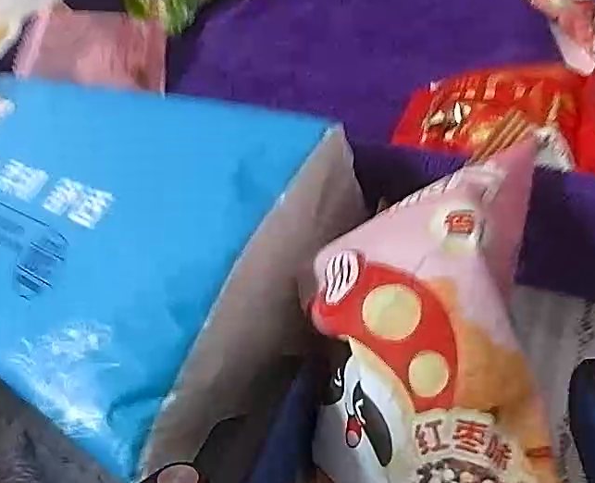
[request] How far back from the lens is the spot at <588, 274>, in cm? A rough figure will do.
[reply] 13 centimeters
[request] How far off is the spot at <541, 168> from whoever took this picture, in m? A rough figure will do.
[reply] 0.12 meters
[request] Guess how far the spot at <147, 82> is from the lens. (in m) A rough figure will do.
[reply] 0.24 meters
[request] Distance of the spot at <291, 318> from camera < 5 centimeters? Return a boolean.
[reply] False
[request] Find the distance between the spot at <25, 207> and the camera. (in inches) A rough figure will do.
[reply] 5 inches
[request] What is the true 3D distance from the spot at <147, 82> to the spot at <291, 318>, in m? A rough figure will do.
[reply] 0.16 meters
